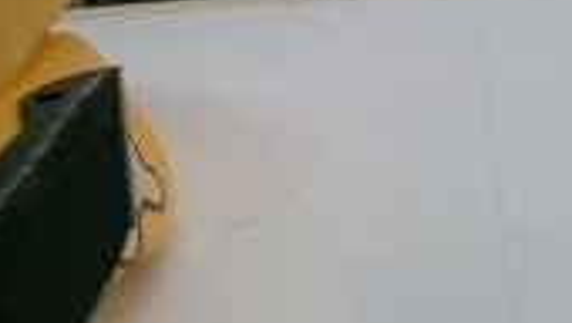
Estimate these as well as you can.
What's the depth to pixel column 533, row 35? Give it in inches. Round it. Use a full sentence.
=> The distance between the lens and pixel column 533, row 35 is 14 inches.
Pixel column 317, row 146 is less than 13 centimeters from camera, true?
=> nope
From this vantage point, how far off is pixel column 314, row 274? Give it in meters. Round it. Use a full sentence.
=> The distance from the camera to pixel column 314, row 274 is 0.24 meters.
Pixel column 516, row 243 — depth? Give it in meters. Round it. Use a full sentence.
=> The range from the camera to pixel column 516, row 243 is 0.23 meters.
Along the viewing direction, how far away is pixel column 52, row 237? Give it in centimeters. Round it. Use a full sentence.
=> Along the camera's viewing axis, pixel column 52, row 237 is 8 centimeters out.
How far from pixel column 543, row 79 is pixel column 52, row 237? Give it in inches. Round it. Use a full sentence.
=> The actual distance between pixel column 52, row 237 and pixel column 543, row 79 is close to 11 inches.
